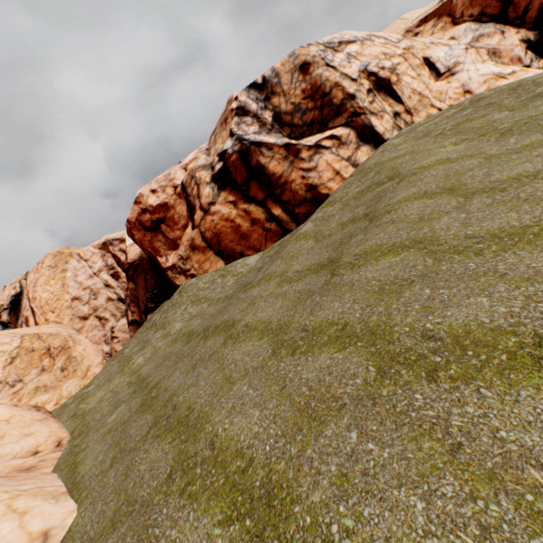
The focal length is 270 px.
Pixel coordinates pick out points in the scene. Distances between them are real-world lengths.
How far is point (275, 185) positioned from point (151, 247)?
1572cm

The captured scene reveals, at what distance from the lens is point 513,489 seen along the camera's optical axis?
2.31 m

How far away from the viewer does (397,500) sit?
2645 millimetres

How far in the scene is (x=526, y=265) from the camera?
174 inches

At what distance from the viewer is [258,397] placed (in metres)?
5.44

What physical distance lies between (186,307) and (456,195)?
18.2m

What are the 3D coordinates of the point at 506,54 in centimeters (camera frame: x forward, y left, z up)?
(2677, -2321, 2137)

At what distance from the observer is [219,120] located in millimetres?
27078

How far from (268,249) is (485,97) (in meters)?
16.4

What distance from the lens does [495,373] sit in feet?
10.5

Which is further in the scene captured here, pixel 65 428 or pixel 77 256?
pixel 77 256

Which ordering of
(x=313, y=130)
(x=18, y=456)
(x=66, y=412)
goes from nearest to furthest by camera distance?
1. (x=18, y=456)
2. (x=66, y=412)
3. (x=313, y=130)

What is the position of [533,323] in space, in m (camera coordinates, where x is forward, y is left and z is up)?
(3.51, -3.38, -0.67)

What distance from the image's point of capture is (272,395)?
5.23 metres

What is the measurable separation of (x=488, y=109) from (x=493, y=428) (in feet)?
58.6

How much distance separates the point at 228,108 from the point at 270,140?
23.7 ft

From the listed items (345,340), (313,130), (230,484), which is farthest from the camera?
(313,130)

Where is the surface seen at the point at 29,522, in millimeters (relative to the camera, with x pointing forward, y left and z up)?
(6180, 5513, -5707)

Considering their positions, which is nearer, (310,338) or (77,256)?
(310,338)

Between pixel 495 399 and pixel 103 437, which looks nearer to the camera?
pixel 495 399

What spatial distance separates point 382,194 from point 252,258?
1274cm

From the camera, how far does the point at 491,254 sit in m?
5.11

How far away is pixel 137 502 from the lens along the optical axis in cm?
496
